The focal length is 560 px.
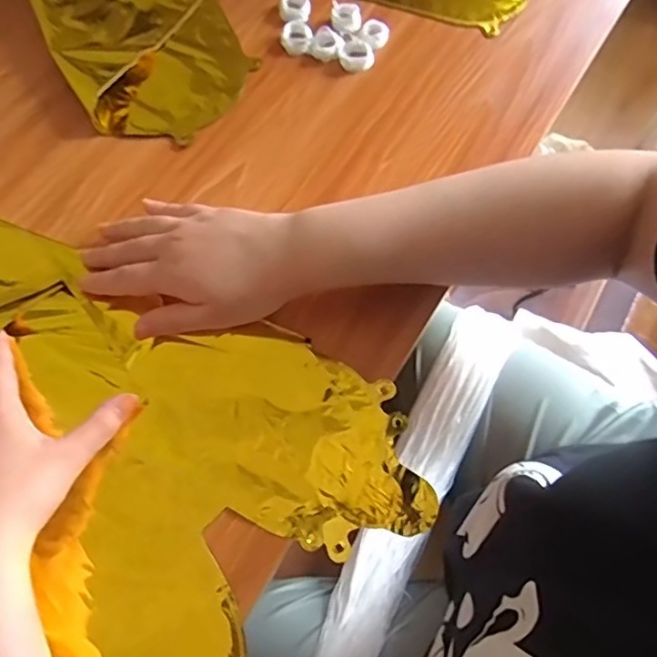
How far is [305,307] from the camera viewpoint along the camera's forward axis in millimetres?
403

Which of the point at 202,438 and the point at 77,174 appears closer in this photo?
the point at 202,438

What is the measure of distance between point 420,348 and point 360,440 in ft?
0.914

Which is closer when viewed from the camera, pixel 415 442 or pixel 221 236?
pixel 221 236

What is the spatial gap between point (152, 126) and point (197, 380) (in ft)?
0.785

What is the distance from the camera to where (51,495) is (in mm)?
326

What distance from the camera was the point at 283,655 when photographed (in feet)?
1.596

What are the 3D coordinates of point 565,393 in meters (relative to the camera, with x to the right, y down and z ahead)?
(0.245, 0.068, 0.583)

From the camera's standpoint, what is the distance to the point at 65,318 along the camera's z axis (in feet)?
1.324

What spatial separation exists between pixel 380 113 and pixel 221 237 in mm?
218

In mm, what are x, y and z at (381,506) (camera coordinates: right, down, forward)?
(35, 117, 365)

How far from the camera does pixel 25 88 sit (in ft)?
1.628

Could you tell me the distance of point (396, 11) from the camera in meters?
0.544

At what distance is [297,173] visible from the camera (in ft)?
1.541

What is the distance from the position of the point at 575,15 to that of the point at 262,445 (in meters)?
0.502

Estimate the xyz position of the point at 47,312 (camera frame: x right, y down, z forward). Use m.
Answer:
(-0.206, -0.012, 0.405)

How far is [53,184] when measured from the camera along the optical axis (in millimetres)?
458

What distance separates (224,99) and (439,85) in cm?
19.4

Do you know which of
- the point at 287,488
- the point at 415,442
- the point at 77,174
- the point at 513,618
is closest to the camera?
the point at 513,618

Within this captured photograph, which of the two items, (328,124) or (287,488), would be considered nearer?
(287,488)

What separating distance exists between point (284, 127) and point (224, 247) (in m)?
0.169

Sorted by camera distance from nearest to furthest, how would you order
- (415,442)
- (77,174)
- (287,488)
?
(287,488)
(77,174)
(415,442)

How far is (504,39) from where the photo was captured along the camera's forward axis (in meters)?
0.533
